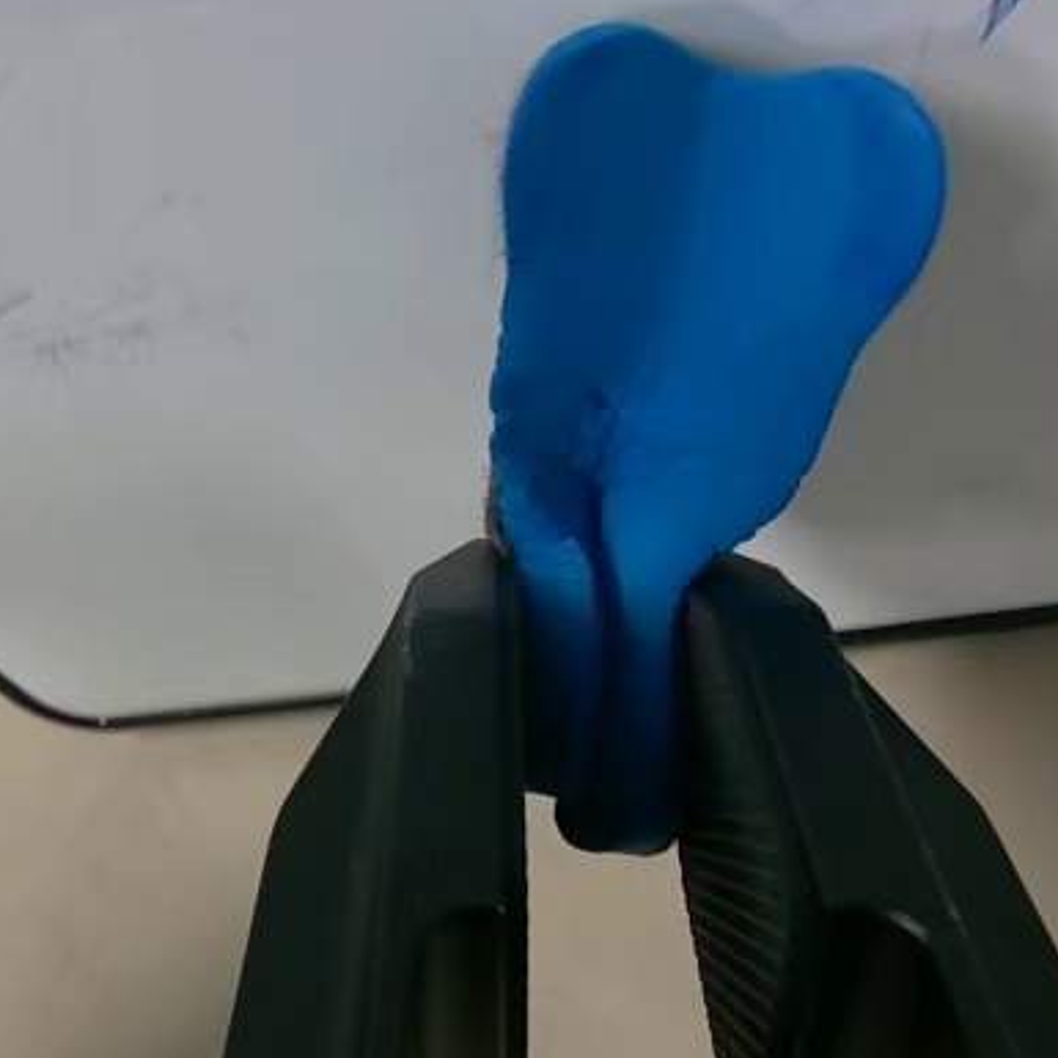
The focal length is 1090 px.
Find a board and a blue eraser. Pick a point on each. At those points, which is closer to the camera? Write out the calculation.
Board: pixel (45, 136), depth ≈ 10.9 cm
Blue eraser: pixel (718, 226), depth ≈ 8.8 cm
Depths: 8.8 < 10.9
Closer: blue eraser
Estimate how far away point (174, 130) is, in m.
0.107
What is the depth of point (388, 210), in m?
0.110
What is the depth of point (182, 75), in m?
0.102
